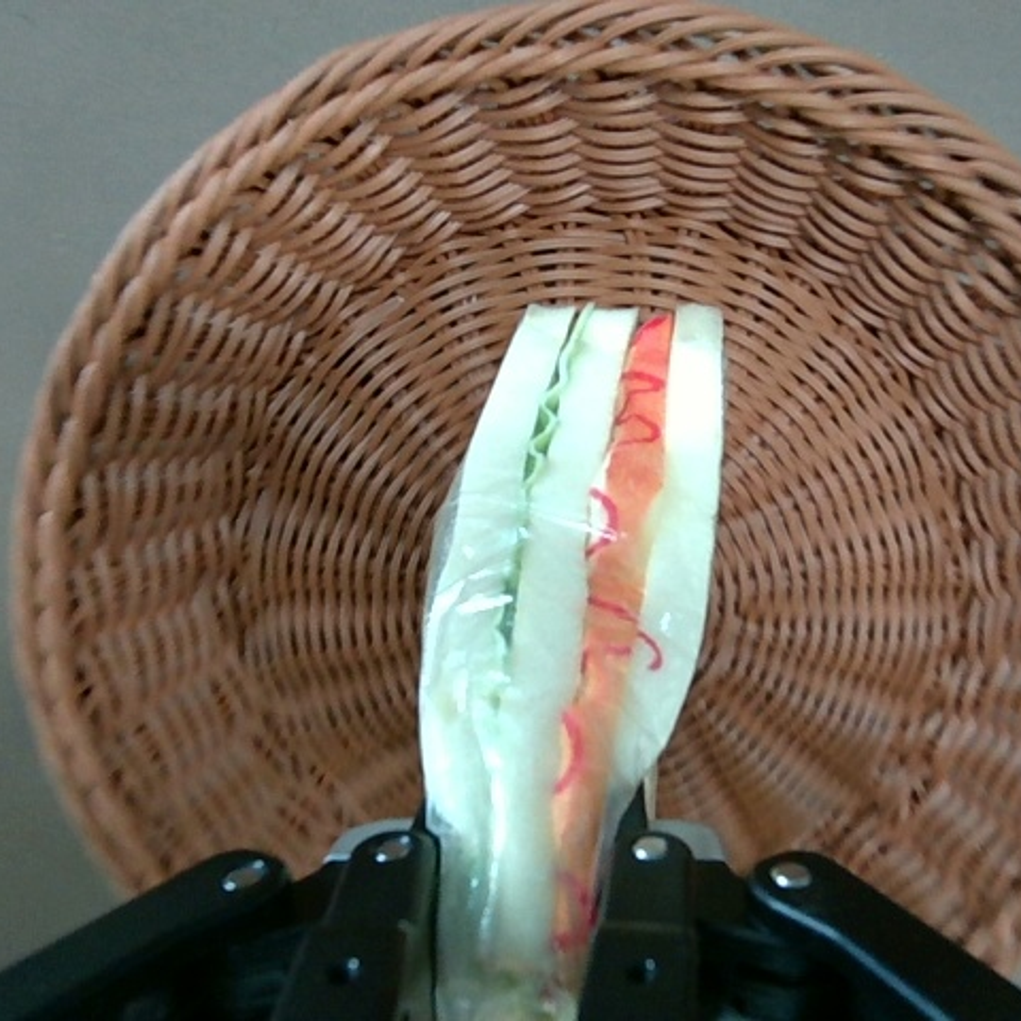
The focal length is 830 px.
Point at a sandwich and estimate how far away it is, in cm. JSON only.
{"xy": [571, 681], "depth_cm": 14.2}
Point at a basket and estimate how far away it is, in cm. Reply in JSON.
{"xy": [943, 426], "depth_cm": 23.6}
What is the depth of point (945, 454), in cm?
23.9
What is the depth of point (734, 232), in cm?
22.6
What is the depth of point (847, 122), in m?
0.18
